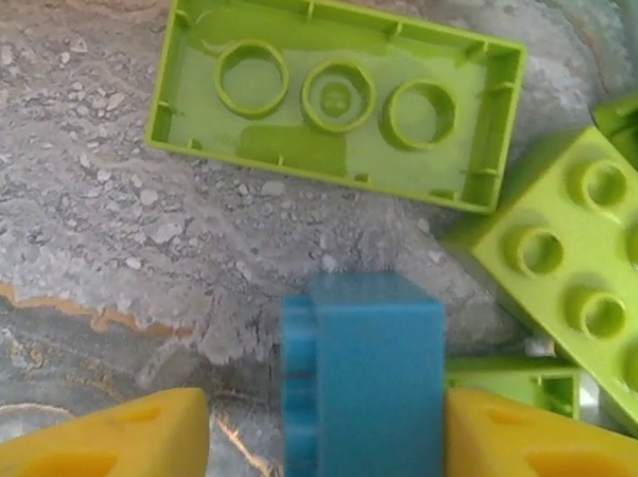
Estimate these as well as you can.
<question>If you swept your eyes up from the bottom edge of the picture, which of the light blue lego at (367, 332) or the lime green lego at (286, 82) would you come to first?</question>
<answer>the light blue lego</answer>
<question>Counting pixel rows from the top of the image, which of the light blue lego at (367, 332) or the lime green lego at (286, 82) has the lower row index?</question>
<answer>the lime green lego</answer>
